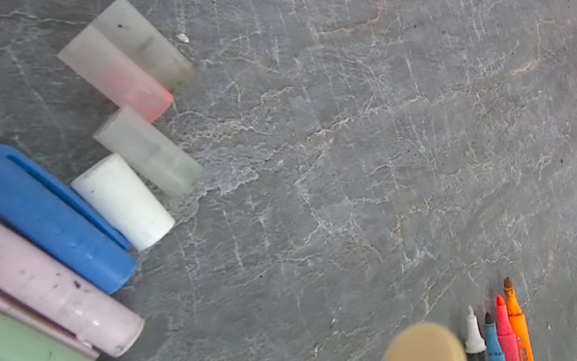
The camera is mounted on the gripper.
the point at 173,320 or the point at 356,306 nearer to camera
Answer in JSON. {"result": "point at 173,320"}
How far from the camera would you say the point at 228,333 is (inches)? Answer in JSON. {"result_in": 8.4}
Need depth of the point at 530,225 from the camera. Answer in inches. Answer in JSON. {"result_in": 15.4}
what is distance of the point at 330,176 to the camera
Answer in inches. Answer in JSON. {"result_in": 10.1}
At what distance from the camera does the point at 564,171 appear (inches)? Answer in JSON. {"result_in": 17.9}
